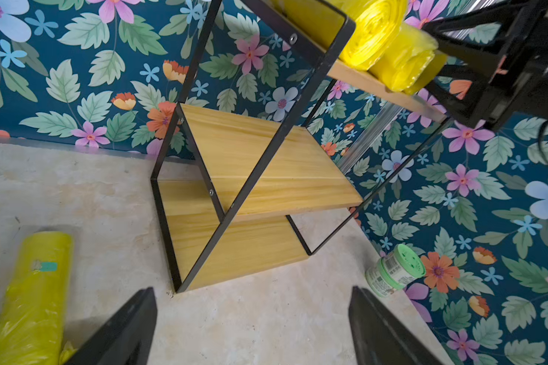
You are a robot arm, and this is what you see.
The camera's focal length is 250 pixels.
gap fingertips the yellow roll located at (26, 331)	27.0 cm
